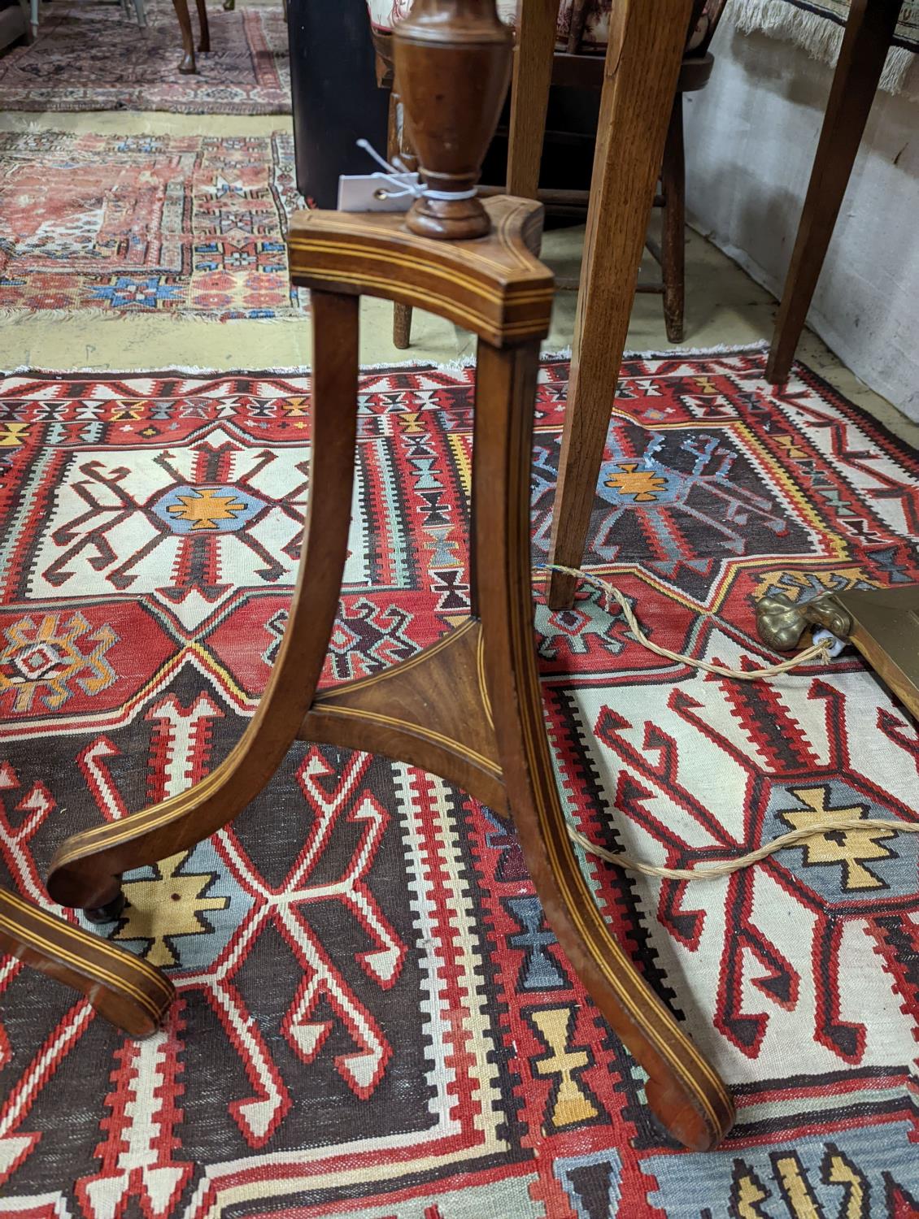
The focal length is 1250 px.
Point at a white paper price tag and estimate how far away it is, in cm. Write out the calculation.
Position in the image: (376, 192)
Endpoints: (338, 195), (419, 184)
Apparent span = sqrt((419 - 338)**2 + (195 - 184)**2) = 82 px
Actual span ~ 4.4 cm
Distance from the camera = focal length * actual span / apparent span = 1250 * 4.4 / 82 = 67.1 cm
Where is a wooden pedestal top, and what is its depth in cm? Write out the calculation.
Position in the image: (432, 268)
Endpoints: (288, 241), (552, 288)
Apparent span = sqrt((552 - 288)**2 + (288 - 241)**2) = 268 px
Actual span ~ 13.6 cm
Distance from the camera = focal length * actual span / apparent span = 1250 * 13.6 / 268 = 63.4 cm
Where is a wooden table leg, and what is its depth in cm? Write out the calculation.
Position in the image: (533, 763)
Endpoints: (479, 349), (674, 1135)
Apparent span = sqrt((674 - 479)**2 + (1135 - 349)**2) = 810 px
Actual span ~ 47.2 cm
Distance from the camera = focal length * actual span / apparent span = 1250 * 47.2 / 810 = 72.8 cm
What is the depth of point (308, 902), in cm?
87.8
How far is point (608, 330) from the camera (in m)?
0.994
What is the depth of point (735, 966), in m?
0.852
